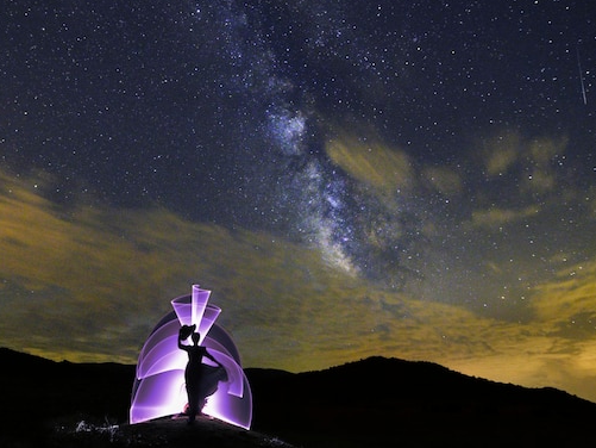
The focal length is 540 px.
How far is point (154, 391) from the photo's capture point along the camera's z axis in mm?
13592

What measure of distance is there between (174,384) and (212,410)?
1.65 m

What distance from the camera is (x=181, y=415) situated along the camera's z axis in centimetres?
1123

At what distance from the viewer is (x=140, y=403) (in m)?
13.2

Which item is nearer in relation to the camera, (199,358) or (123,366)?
(199,358)

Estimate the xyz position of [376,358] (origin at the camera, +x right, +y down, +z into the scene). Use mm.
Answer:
(8081, 13867, 56212)

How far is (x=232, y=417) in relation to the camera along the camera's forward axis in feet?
42.5

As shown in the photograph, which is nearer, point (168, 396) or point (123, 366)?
point (168, 396)

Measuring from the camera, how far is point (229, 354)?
43.3 ft

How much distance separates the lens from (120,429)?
363 inches

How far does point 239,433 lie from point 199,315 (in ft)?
10.7

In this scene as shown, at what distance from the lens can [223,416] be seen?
1283cm

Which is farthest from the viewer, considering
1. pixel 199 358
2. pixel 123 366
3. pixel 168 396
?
pixel 123 366

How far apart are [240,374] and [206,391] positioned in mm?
1922

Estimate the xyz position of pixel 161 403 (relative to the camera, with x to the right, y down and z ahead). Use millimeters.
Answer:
(-3482, 4573, 13701)

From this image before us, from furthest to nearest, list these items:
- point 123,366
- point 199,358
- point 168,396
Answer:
point 123,366, point 168,396, point 199,358

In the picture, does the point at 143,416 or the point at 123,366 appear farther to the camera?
the point at 123,366

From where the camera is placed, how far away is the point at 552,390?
43.7m

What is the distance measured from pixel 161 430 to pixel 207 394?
1.97m

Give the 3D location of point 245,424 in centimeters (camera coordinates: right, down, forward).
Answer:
(-129, 495, 1331)

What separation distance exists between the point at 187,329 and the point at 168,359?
2878 millimetres

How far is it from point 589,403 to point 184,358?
120 feet

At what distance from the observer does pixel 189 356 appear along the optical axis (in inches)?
439
